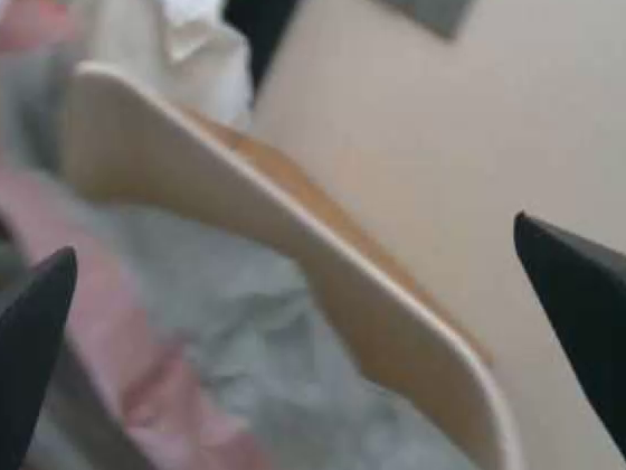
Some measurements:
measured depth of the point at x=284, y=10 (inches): 35.5
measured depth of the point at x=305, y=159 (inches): 34.8
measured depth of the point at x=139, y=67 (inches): 27.2
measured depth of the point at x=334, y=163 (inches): 33.9
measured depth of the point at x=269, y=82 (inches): 36.7
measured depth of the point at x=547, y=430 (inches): 27.3
